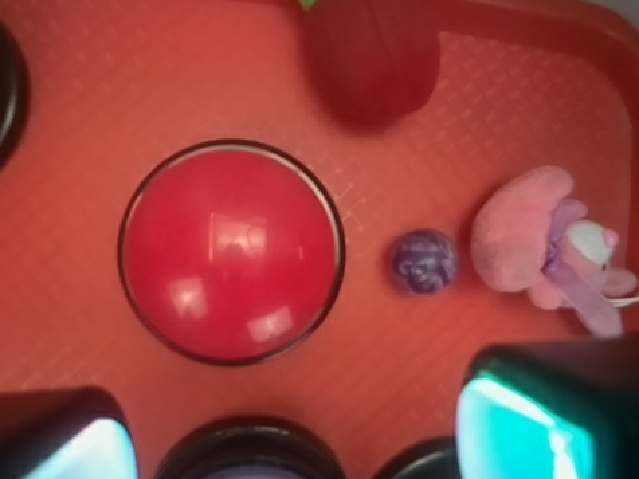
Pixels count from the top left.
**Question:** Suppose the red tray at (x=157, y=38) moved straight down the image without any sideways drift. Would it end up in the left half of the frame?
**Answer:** Yes.

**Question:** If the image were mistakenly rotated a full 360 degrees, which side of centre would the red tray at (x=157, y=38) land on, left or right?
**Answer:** Left.

